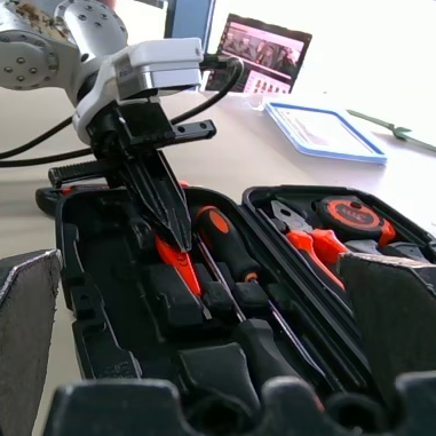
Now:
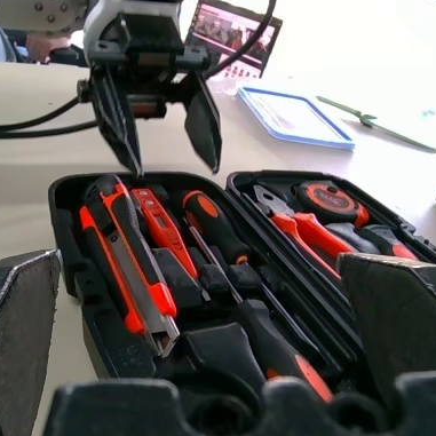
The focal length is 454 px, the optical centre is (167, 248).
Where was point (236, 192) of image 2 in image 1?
[251, 208]
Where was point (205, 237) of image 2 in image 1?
[213, 253]
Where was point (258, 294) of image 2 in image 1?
[263, 313]
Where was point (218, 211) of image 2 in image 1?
[229, 226]
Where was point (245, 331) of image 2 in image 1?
[244, 352]
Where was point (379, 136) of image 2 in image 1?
[414, 150]
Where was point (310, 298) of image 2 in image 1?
[320, 318]
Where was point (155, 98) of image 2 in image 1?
moved
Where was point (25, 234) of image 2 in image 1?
[31, 250]
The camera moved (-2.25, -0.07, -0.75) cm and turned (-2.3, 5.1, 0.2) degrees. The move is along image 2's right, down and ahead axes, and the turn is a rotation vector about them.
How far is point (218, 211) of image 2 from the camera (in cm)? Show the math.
Same point in image 1: (229, 226)
Lens distortion: small
Corrected for the turn = (229, 226) rotated by (2.3, -5.1, -0.2) degrees = (188, 208)
Parallax in x = 188 − 218 = -30 px
Pixels from centre = 188 − 167 = 21 px
Depth = (focal length × move right − pixels from centre × move ahead) ÷ parallax = (454 × (-2.25) − 21 × (-0.75)) ÷ (-30) = (-1021.5 − (-15.75)) ÷ (-30) = -1005.75 ÷ (-30) = 33.5 cm
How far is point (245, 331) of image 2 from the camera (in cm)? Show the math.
Same point in image 1: (244, 352)
Lens distortion: small
Corrected for the turn = (244, 352) rotated by (2.3, -5.1, -0.2) degrees = (203, 332)
Parallax in x = 203 − 245 = -42 px
Pixels from centre = 203 − 167 = 36 px
Depth = (focal length × move right − pixels from centre × move ahead) ÷ parallax = (454 × (-2.25) − 36 × (-0.75)) ÷ (-42) = (-1021.5 − (-27)) ÷ (-42) = -994.5 ÷ (-42) = 23.7 cm
